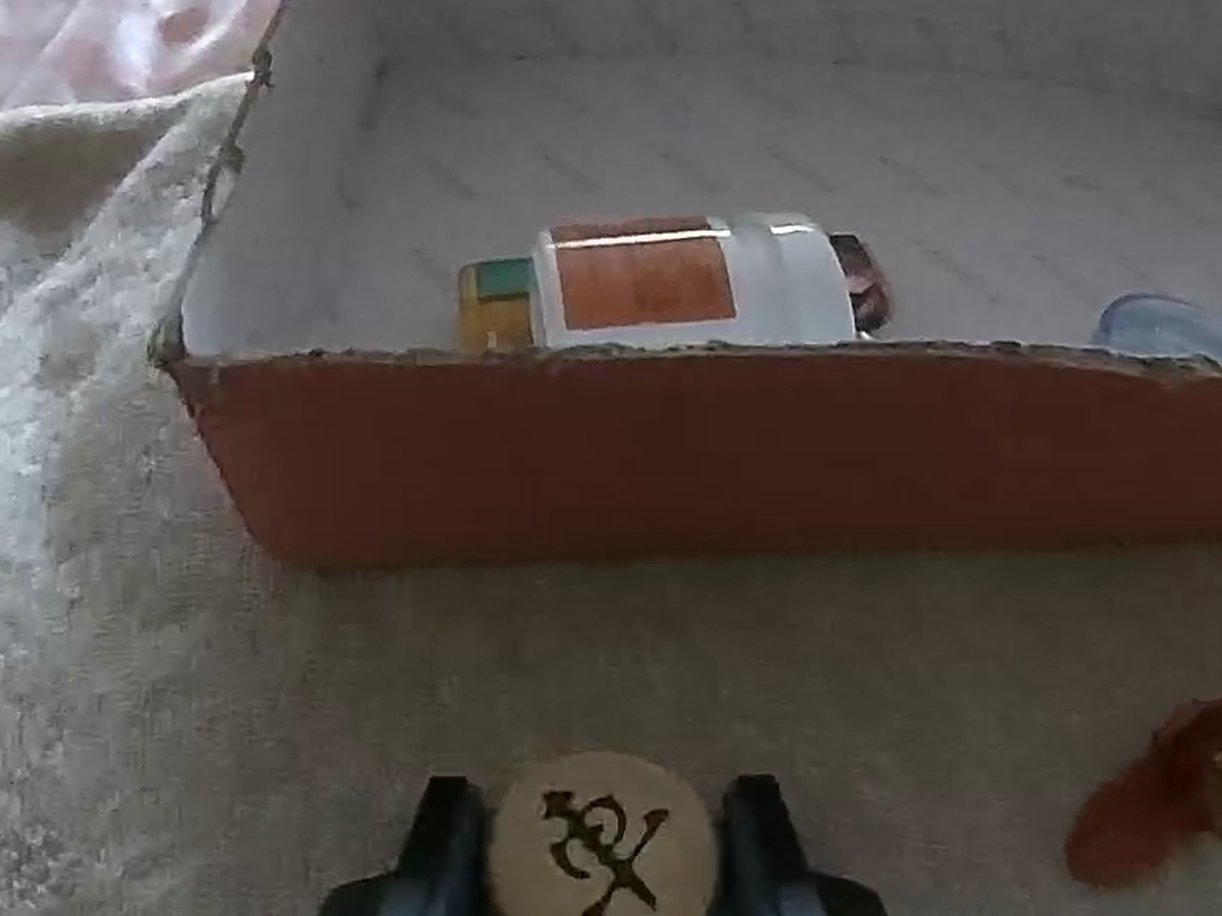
To shove the cardboard box at [1012, 45] toward the middle of the image, which side of it do you press on, right or left? -> Right.
The cardboard box at [1012, 45] should sit in the middle of the final image. Adding canvas is not allowed, only trimming: which side, right or left? -> Left.
